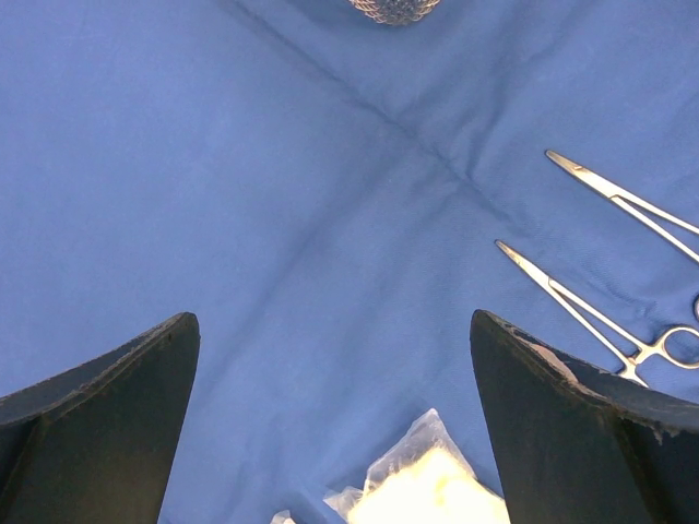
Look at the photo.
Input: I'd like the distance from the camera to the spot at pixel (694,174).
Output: 25.7 cm.
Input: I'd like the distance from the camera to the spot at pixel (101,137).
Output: 31.1 cm.
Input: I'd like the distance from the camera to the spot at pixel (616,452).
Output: 7.2 cm.
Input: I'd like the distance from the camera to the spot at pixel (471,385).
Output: 28.4 cm.
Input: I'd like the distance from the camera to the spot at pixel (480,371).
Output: 13.9 cm.
